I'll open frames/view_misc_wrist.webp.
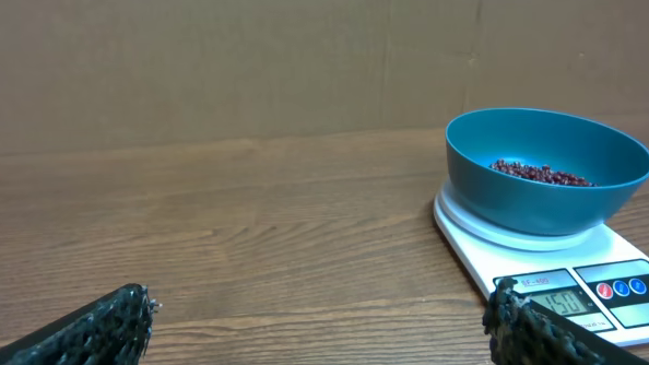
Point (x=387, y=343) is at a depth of 27.3 centimetres.
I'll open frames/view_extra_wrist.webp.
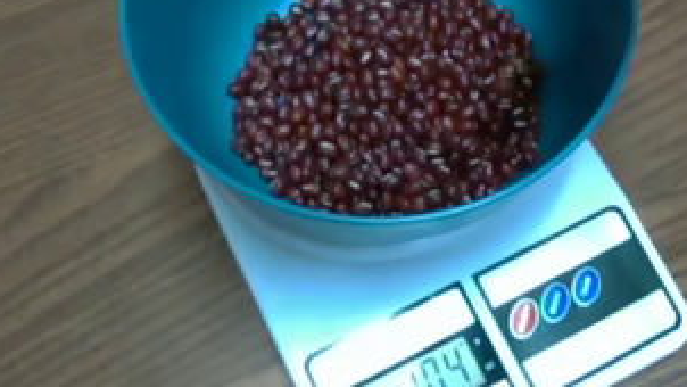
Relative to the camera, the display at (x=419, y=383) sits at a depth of 27.8 centimetres.
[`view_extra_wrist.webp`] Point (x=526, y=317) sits 28.4 centimetres from the camera.
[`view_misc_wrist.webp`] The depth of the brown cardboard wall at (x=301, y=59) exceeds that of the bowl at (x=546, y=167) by 16.8 centimetres.
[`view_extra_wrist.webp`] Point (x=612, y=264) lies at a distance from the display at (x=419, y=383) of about 9.2 centimetres.
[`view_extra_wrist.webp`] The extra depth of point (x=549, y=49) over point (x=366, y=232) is 6.4 centimetres.
